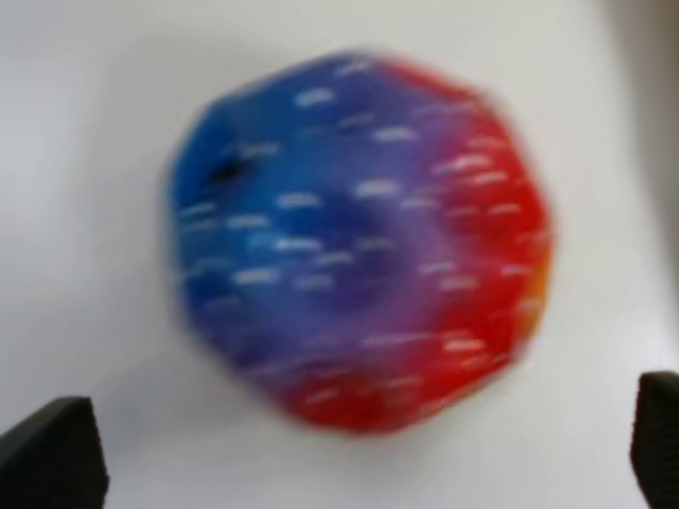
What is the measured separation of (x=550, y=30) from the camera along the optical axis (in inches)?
5.65

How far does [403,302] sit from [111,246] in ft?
0.216

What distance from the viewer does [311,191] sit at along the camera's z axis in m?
0.137

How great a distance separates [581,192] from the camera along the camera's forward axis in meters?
0.144

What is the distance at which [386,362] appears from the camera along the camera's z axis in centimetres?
13.8

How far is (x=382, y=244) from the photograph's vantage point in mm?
137

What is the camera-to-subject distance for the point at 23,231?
0.473 ft

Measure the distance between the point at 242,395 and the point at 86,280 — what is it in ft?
0.140

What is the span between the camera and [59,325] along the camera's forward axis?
14.2cm

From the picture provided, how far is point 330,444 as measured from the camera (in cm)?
14.0

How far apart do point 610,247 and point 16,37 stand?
140 millimetres

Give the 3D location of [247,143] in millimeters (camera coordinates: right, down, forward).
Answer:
(-20, -23, 140)

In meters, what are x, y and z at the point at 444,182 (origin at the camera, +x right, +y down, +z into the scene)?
(0.023, -0.014, 0.138)

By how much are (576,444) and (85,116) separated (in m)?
0.130

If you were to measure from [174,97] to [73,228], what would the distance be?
0.121 ft

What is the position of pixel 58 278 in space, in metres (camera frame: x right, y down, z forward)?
(-0.062, 0.006, 0.144)

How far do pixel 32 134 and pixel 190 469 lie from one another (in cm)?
8.1

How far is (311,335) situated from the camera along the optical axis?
138 mm
